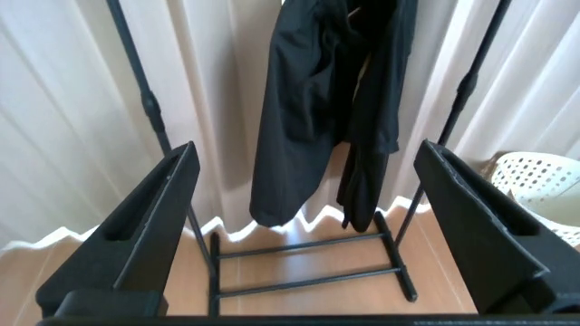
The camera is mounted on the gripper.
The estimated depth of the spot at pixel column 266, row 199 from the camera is 480 mm.
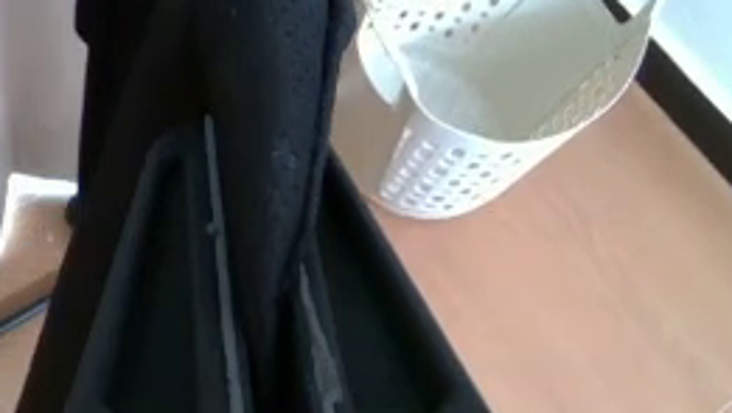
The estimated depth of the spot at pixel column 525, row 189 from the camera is 1574 mm.
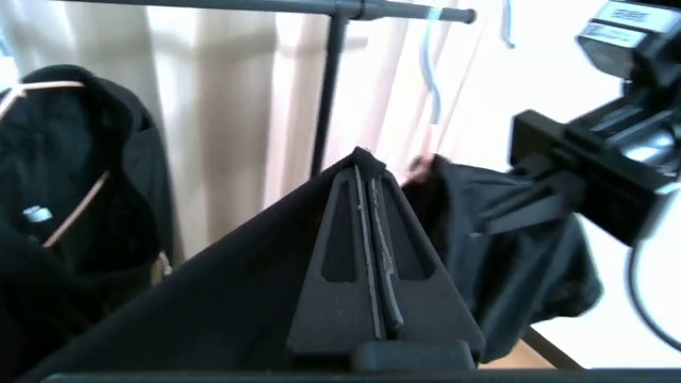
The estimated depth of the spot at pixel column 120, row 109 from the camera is 365 mm.
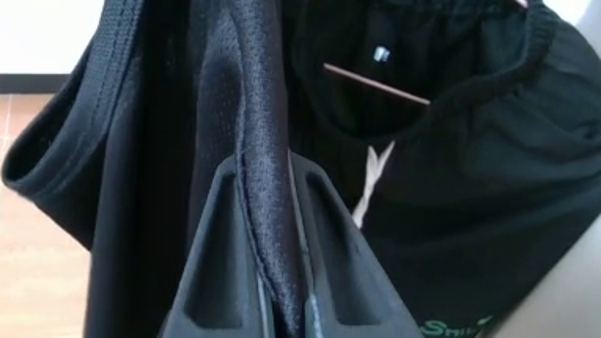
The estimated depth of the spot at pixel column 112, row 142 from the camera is 134 mm.
